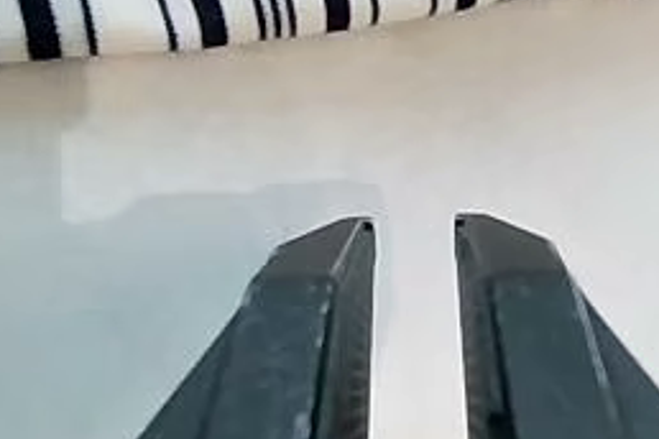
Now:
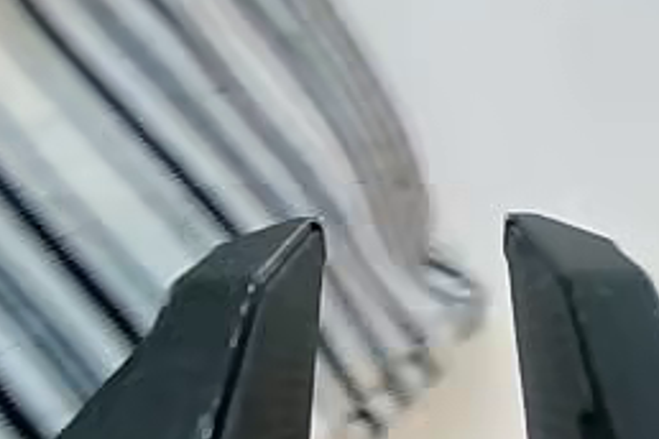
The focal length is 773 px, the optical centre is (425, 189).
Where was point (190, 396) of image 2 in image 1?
on the gripper
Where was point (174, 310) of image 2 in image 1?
on the gripper
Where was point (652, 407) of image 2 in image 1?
on the gripper
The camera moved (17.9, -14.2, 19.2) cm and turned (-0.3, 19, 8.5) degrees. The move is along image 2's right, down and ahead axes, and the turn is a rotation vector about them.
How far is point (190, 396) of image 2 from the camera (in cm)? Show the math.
In image 1: it moves with the camera, so can't triangulate
Estimated depth ≈ 6.3 cm
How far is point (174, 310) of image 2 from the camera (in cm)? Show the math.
In image 1: it moves with the camera, so can't triangulate
Estimated depth ≈ 7.3 cm
